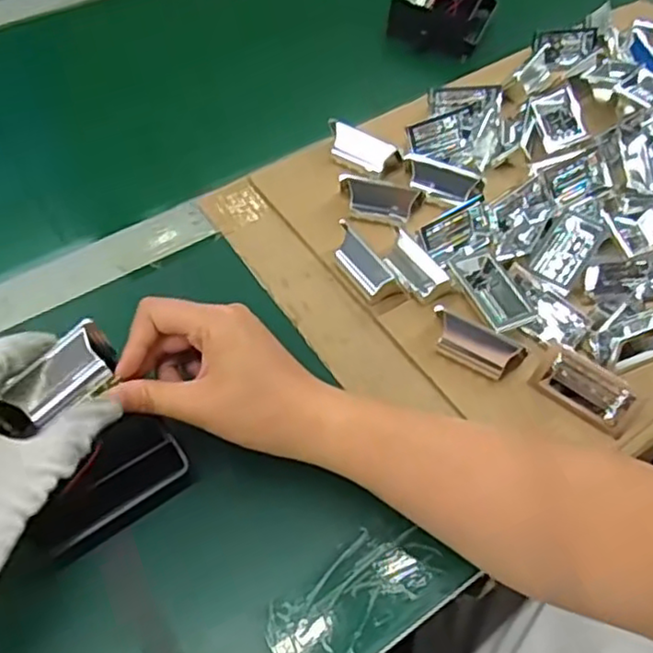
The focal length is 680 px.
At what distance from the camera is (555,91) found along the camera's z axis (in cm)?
59.5

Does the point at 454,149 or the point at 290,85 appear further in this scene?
the point at 290,85

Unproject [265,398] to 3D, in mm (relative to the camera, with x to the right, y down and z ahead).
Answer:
(-32, 38, 361)

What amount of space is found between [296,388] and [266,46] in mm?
703

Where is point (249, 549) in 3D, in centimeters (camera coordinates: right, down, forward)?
(-4.3, 12.6, 38.7)

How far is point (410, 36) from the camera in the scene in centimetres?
66.6

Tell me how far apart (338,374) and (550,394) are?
141 mm

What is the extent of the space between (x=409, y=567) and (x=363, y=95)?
71.4cm

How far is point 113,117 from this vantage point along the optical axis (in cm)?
98.9

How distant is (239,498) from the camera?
39.9 cm

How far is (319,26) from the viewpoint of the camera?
2.948ft

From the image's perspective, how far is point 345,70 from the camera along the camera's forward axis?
3.026ft

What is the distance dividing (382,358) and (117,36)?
0.718 metres

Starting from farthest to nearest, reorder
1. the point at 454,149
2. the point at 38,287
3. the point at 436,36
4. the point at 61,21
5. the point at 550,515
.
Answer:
1. the point at 61,21
2. the point at 436,36
3. the point at 454,149
4. the point at 38,287
5. the point at 550,515

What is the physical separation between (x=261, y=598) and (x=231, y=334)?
14.5 cm

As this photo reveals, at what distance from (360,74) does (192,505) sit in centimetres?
70.3

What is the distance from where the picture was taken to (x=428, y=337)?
0.459 meters

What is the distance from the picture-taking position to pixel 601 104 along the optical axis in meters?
0.606

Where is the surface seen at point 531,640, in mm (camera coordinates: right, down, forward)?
(165, 253, 558)

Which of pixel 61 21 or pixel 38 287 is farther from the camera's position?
pixel 61 21

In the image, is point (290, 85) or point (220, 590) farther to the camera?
point (290, 85)

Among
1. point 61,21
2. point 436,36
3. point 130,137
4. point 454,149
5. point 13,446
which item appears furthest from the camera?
point 130,137

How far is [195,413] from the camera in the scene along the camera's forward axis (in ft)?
1.193
